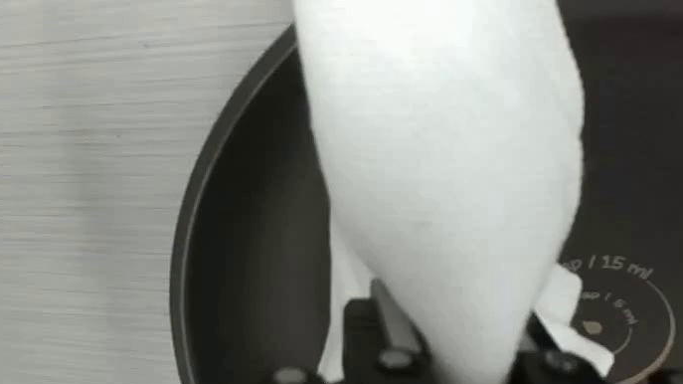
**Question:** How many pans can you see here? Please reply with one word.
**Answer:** One

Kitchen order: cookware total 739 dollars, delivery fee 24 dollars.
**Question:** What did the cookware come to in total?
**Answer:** 739 dollars

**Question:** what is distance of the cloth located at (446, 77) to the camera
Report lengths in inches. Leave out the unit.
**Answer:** 5.0

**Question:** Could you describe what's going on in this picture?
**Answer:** A white cloth is bunched up in the grip of a black gripper at the bottom of the view. It hangs over a dark round pan that has measuring marks printed on its inside. The pan rests on a light grey surface with fine streaks.

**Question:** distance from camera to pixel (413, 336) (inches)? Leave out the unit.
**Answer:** 5.6

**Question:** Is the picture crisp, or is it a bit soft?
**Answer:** A bit soft and blurry

